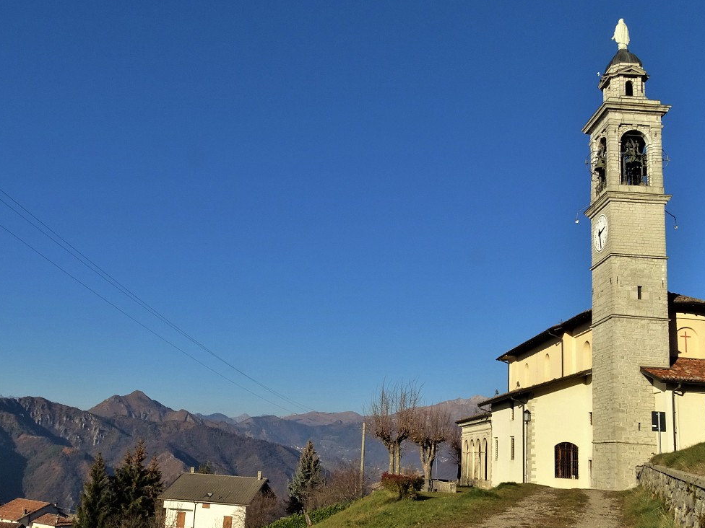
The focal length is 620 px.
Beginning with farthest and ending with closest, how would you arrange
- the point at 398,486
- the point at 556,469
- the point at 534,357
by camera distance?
the point at 534,357, the point at 556,469, the point at 398,486

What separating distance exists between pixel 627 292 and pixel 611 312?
126 centimetres

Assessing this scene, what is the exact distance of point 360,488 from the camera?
52.0 meters

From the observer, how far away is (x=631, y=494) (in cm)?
2367

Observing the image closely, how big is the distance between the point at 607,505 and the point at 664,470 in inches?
170

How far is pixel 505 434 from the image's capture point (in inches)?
1599

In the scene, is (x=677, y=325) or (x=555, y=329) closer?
(x=677, y=325)

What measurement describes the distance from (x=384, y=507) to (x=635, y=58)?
26113 mm

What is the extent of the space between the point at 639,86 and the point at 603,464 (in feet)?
63.7

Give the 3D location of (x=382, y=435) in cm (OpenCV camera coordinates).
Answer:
(224, 1299, 4627)

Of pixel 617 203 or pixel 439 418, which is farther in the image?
pixel 439 418

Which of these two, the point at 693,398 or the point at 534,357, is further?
the point at 534,357

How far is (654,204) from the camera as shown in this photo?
104 feet

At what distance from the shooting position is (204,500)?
246 feet

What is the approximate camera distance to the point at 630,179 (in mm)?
33005

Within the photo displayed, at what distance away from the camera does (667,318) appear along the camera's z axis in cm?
3032

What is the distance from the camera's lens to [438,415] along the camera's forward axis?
54.0 meters

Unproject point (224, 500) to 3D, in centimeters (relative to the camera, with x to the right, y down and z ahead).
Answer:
(-1610, 2971, 7545)

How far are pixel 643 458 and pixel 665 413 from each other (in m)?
2.27

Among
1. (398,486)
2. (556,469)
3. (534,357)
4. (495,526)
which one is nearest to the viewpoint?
(495,526)

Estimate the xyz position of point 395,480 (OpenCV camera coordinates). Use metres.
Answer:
(1.94, 9.90, 27.79)

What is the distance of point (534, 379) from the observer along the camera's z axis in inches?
1698

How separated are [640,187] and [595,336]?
25.4ft
